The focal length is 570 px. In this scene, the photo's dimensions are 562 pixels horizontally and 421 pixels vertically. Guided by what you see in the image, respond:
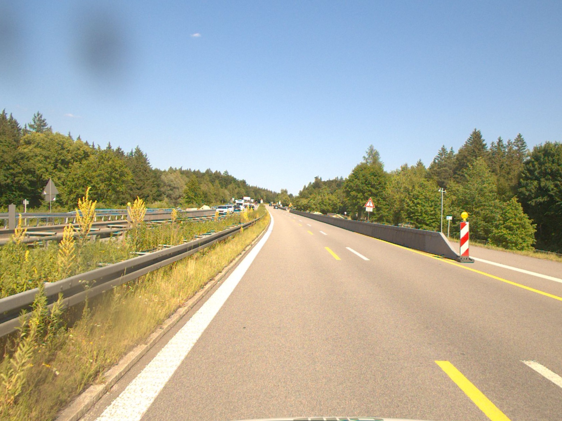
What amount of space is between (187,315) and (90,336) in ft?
8.37

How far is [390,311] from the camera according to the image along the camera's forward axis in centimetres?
865

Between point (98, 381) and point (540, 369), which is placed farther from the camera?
point (540, 369)

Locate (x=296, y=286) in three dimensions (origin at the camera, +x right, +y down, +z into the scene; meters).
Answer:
(0.31, 1.46, 11.36)

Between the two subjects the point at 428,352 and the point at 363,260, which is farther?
the point at 363,260

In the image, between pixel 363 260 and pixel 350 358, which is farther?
pixel 363 260

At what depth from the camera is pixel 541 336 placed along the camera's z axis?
267 inches

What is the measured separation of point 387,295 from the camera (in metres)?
10.2

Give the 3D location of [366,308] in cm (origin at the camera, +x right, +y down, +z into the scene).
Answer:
(136, 147, 893)

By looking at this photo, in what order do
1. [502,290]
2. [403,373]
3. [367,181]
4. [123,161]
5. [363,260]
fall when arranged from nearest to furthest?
[403,373]
[502,290]
[363,260]
[123,161]
[367,181]

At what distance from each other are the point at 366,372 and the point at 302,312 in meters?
3.25

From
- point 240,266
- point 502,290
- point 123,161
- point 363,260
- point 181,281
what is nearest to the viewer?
point 181,281

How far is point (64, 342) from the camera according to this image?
534 centimetres

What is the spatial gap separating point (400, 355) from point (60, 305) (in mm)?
3410

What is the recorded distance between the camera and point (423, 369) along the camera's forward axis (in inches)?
215

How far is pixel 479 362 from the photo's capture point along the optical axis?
18.5 feet

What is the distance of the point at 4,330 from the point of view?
453cm

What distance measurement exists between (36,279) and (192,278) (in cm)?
497

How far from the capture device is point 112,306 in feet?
22.4

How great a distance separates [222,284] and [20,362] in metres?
7.70

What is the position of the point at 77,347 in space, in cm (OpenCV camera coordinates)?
(-191, 122, 542)

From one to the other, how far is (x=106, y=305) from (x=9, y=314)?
97.8 inches

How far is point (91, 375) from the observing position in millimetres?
4728
